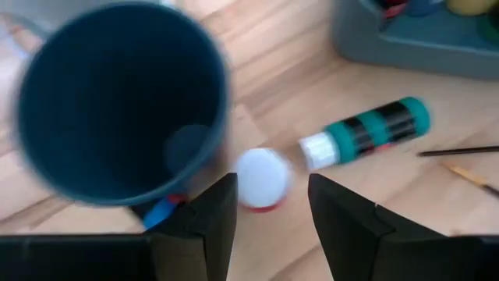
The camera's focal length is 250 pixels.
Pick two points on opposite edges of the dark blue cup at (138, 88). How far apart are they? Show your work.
Physical size ≈ 8.3 cm
Edge pixels: (56, 191), (193, 21)
Size in the image = √((193 − 56)² + (191 − 21)²) = 218 px
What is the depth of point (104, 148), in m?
0.14
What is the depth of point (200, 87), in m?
0.16
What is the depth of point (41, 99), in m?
0.10
